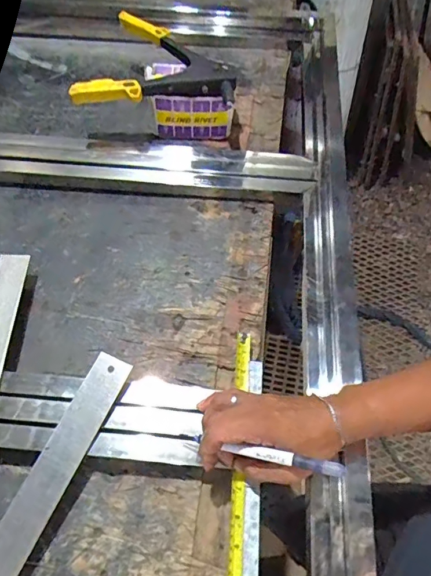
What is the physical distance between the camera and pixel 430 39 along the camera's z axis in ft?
6.041

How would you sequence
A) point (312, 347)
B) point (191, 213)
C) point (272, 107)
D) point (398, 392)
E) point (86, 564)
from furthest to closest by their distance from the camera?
point (272, 107) > point (191, 213) > point (312, 347) > point (86, 564) > point (398, 392)

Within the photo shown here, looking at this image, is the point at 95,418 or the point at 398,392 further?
the point at 95,418

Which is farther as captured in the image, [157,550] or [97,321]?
[97,321]

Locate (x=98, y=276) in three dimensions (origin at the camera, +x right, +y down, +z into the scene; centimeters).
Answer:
(-16.1, -1.5, 61.8)

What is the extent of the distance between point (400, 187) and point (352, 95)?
0.528 metres

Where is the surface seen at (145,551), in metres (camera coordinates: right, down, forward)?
(-0.071, 0.269, 0.457)

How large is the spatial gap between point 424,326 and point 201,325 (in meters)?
1.127

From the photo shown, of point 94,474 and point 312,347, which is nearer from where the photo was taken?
point 94,474

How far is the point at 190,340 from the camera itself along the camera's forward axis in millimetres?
573

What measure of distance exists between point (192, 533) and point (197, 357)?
0.639 ft

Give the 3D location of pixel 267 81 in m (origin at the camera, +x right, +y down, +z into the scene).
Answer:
(0.097, -0.381, 0.831)

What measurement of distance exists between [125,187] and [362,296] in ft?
3.426

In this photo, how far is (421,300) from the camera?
151.5cm

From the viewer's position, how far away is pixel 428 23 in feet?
5.735

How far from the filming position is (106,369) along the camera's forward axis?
0.503m

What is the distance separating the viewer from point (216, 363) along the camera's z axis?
55.8cm

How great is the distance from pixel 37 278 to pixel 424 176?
1581 millimetres

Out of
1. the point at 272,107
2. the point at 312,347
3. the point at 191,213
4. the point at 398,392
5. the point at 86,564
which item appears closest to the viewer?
the point at 398,392

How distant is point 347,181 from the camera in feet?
5.518

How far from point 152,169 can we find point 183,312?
0.241m

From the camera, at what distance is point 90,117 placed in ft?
2.507

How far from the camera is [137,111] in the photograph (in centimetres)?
76.1
